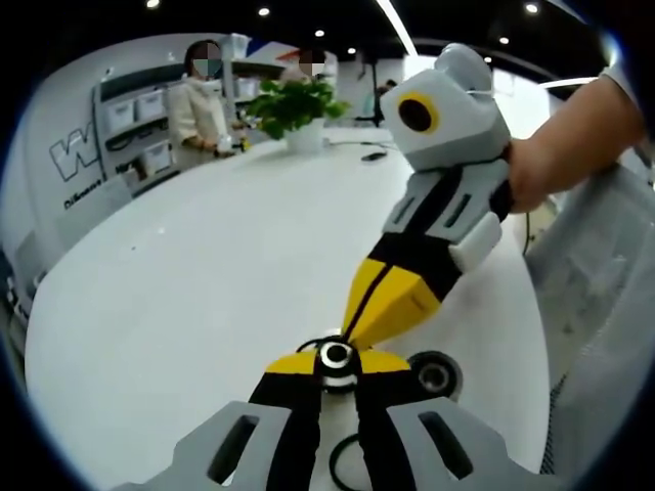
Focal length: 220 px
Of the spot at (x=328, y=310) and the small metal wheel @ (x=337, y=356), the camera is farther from the spot at (x=328, y=310).
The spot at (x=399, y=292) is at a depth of 9.5 cm.
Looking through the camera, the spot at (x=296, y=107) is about 59.3 cm away.
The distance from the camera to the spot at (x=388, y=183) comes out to 40.8 cm.
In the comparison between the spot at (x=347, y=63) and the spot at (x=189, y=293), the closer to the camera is the spot at (x=189, y=293).
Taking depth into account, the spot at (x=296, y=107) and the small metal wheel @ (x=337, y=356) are 72.1 cm apart.
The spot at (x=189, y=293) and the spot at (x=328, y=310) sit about 14.9 cm from each other.
